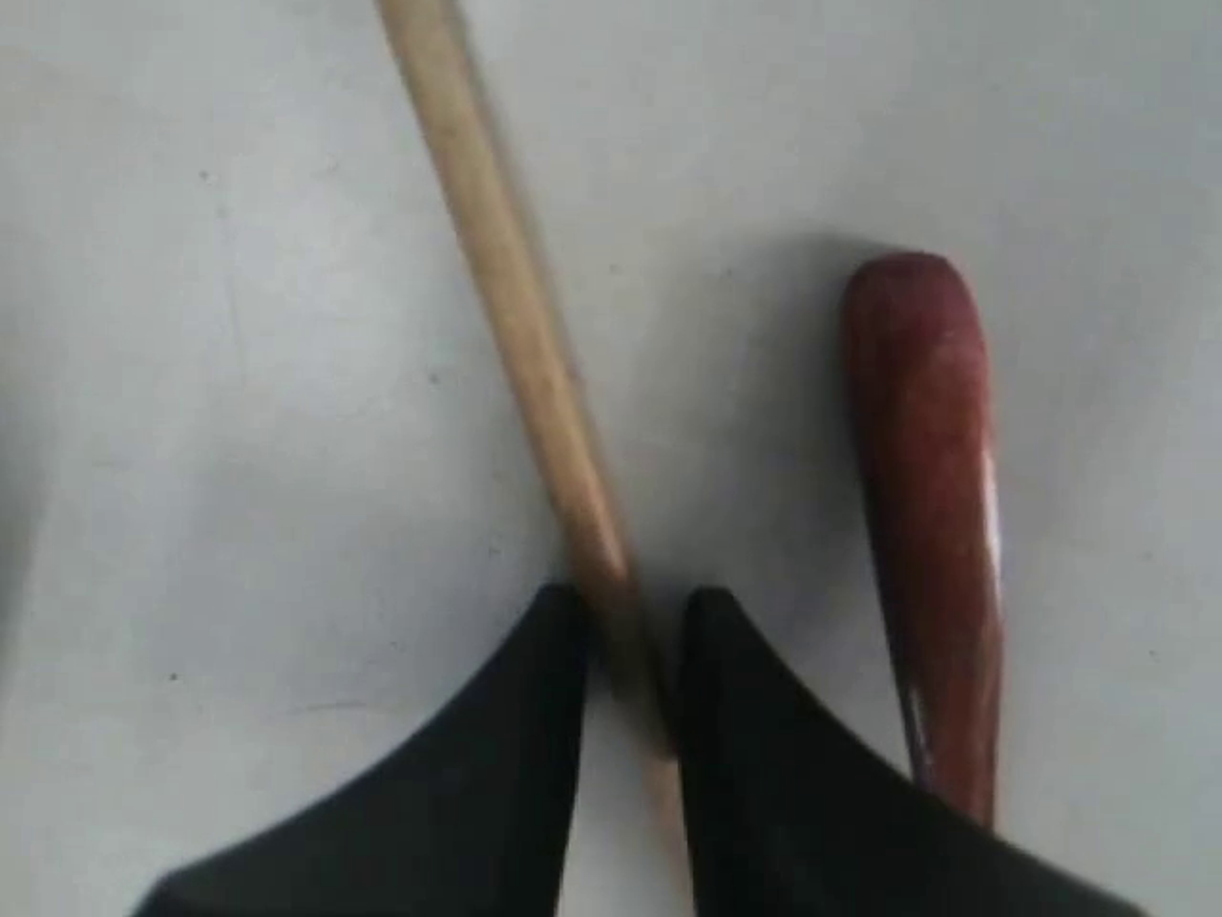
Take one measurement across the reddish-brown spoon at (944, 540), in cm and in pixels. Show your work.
Physical size: about 1.5 cm
Endpoints: (874, 551), (998, 532)
Apparent size = sqrt((998 - 874)^2 + (551 - 532)^2) = 125 px
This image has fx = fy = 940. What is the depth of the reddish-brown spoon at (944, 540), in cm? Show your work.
Distance = focal length * physical size / apparent size = 940 * 1.5 / 125 = 11.3 cm
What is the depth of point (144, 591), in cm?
12.2
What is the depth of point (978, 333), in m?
0.11
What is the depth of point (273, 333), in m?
0.11
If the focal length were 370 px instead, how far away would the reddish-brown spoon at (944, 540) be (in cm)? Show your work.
Distance = focal length * physical size / apparent size = 370 * 1.5 / 125 = 4.4 cm
